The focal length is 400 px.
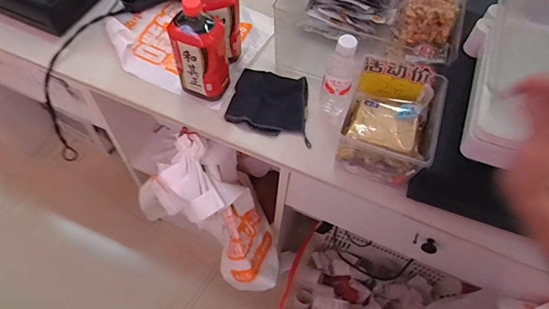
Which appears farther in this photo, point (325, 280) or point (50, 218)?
point (50, 218)

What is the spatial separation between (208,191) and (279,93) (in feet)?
0.793

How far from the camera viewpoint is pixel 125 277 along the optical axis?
1.325 meters

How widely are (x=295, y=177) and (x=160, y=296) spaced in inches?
31.49

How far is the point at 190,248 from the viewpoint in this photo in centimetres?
130.8

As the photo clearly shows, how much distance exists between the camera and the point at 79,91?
844mm

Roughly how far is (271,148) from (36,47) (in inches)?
21.49

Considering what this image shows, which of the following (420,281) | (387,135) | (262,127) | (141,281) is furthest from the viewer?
(141,281)

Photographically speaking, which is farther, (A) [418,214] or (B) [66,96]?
(B) [66,96]

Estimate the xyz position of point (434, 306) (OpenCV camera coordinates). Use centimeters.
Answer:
(43.5, 41.3, 107.5)

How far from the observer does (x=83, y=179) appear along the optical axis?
4.790 ft

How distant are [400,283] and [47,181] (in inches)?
49.64

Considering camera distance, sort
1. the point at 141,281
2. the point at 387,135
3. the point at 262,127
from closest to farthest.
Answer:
1. the point at 387,135
2. the point at 262,127
3. the point at 141,281

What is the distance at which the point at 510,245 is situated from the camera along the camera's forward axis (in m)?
0.642

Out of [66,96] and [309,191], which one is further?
[66,96]

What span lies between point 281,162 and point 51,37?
0.554m

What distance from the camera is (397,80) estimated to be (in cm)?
72.5

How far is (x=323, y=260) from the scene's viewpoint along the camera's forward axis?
1244 millimetres

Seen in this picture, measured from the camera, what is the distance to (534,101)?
365mm

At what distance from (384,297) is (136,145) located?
33.84 inches

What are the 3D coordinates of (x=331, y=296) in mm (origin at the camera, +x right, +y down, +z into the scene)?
(167, 414, 1156)

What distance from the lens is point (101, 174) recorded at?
1.461 m

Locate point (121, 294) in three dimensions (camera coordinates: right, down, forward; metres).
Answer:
(-0.502, 0.457, 1.299)
